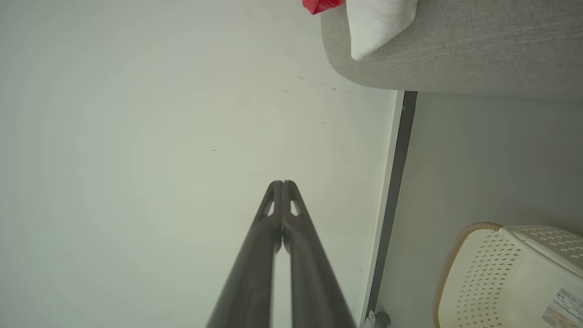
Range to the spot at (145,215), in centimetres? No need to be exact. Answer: Approx. 68 centimetres
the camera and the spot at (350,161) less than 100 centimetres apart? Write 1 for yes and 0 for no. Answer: 1
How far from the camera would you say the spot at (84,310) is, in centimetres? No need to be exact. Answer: Approx. 81 centimetres
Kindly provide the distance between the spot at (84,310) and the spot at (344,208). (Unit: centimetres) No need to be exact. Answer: Approx. 107 centimetres
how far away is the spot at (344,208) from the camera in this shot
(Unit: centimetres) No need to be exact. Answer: Approx. 78 centimetres
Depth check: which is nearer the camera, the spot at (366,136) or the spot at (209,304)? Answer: The spot at (366,136)
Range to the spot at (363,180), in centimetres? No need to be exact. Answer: Approx. 74 centimetres
